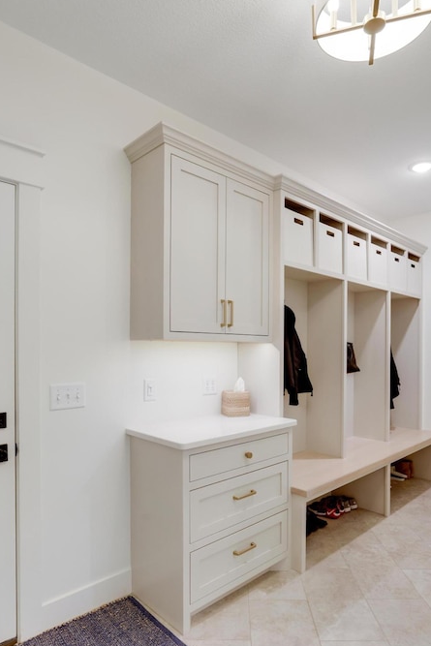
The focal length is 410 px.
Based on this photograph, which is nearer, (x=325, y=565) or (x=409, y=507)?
(x=325, y=565)

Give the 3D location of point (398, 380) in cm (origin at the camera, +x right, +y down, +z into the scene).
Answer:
(194, 61, 416)

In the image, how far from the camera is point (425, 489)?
12.2ft

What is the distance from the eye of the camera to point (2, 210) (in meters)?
1.85

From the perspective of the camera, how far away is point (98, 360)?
6.94ft

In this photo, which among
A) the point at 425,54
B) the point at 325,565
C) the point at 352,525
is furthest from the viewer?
the point at 352,525

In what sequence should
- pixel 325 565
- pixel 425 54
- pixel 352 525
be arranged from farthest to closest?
1. pixel 352 525
2. pixel 325 565
3. pixel 425 54

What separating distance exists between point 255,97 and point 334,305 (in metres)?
1.53

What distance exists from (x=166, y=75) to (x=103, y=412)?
5.92 ft

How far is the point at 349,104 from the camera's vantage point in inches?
95.2

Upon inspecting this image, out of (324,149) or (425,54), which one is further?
(324,149)

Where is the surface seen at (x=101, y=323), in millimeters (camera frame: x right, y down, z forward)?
(-585, 8, 2134)

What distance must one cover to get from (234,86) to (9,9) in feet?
3.56

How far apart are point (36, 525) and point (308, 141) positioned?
284cm

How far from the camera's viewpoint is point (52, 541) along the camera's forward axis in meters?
1.90

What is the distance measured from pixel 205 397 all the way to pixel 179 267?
2.96 feet

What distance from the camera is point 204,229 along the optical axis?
2244 mm

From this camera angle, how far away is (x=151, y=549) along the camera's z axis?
2.01m

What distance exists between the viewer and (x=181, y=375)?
2468mm

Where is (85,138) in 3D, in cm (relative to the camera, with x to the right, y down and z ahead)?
(-65, -92, 216)

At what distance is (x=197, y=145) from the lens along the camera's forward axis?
2.19 metres

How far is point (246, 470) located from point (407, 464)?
280cm

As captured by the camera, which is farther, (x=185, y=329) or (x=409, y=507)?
(x=409, y=507)
